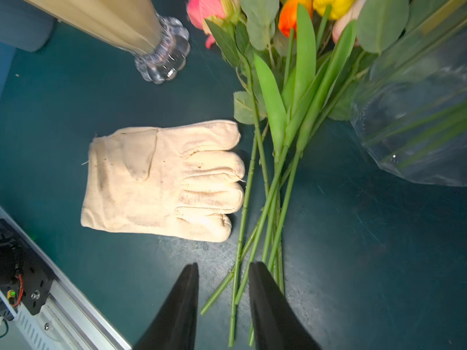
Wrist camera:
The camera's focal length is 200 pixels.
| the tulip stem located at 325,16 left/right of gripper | right |
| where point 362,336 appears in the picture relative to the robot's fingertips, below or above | below |
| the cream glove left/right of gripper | left |
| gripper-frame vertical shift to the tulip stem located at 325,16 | 12.4 cm up |
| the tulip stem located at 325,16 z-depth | 18.9 cm |
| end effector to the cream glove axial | 17.3 cm |
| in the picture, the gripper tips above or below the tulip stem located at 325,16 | below |
